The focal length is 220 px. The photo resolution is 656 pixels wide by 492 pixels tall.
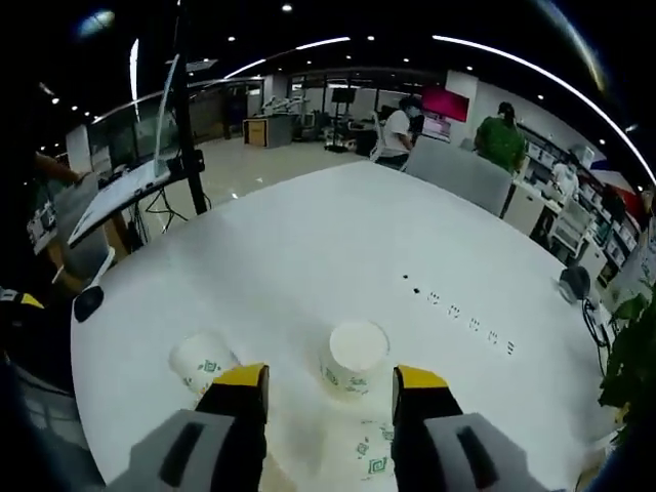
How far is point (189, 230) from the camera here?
43.5 cm

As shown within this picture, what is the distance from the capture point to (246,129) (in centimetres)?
405.0

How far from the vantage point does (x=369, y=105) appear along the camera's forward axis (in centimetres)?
386.9

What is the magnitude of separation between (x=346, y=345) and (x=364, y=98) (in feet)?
17.57

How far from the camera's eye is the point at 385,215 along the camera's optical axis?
1.718 feet

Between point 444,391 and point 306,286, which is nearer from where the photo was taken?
point 444,391

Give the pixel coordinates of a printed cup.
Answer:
(367,451)

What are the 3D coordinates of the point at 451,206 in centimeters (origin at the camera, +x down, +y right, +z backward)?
(-18.6, 41.5, -62.5)

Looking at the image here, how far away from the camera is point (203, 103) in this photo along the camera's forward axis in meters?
3.60

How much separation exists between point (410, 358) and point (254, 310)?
0.733ft

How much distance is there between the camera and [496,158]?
1.25 metres

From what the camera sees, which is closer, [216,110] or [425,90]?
[425,90]

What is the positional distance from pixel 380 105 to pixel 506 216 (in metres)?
3.74

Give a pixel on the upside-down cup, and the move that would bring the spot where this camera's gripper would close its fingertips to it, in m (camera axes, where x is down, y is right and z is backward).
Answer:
(355, 358), offset (0.025, 0.011, -0.037)

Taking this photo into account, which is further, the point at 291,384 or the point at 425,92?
the point at 425,92

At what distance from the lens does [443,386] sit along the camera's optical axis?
0.259 feet

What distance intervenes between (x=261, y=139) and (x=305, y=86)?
2.08 m

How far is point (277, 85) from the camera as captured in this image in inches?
162.59

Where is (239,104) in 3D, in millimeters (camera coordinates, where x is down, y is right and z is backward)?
(-4140, -2333, -4171)
